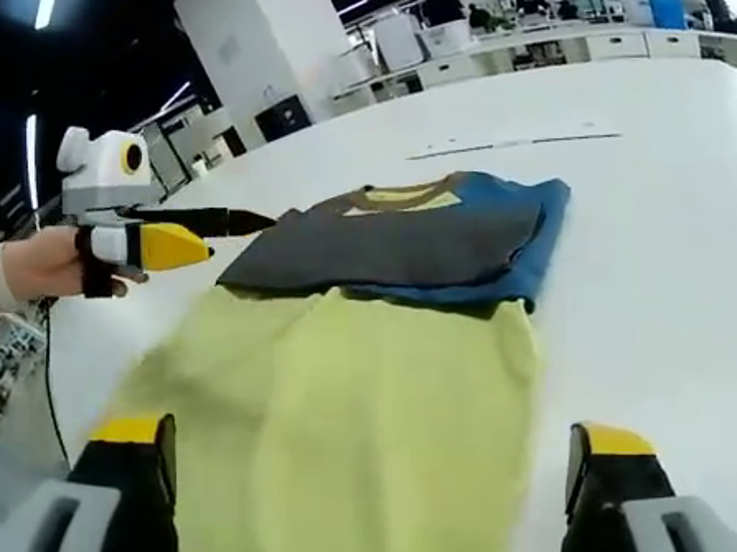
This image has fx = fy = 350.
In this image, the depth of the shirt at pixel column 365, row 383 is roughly 18 cm.
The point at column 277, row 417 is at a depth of 19 cm.
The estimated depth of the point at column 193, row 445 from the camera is 19 cm.
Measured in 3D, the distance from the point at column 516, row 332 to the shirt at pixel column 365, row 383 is 8 cm.
